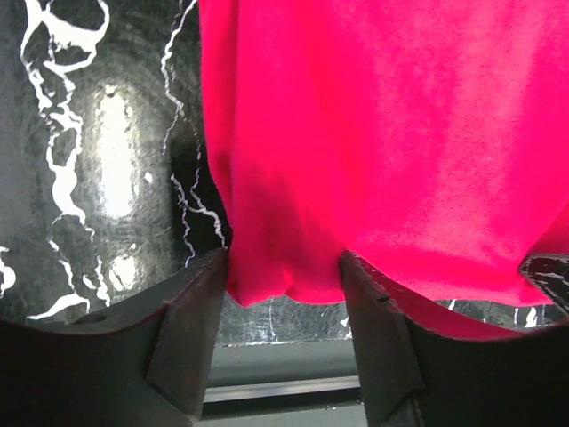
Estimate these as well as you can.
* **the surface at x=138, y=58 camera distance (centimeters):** 12
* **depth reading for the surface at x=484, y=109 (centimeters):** 14
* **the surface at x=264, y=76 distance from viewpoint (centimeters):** 12
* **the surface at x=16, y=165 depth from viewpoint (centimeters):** 13
